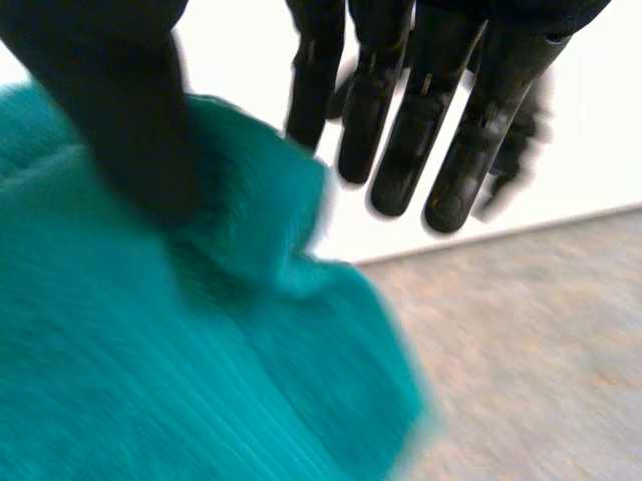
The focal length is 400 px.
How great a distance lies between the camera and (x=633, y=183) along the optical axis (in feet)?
2.443

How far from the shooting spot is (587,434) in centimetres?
54.8

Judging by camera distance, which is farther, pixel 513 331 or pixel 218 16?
pixel 513 331

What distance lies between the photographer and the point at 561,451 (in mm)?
544

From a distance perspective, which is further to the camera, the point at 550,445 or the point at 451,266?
the point at 451,266

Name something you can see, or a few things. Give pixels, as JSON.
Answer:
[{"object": "cloth", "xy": [150, 381]}]

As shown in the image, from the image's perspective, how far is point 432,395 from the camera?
650 millimetres

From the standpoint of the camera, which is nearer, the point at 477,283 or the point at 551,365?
the point at 551,365

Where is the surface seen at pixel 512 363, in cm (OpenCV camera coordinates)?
(32.0, 20.7, 64.5)

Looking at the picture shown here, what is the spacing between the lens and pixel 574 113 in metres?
0.651

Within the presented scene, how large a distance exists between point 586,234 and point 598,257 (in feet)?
0.185

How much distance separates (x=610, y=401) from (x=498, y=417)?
0.511ft

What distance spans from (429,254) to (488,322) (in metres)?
0.198

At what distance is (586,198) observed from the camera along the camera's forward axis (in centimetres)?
76.0

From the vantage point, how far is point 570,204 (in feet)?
2.527

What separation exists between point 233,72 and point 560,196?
0.641 metres

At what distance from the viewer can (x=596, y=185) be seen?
0.743 meters

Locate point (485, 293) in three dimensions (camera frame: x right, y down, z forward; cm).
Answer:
(31.7, 10.6, 74.7)
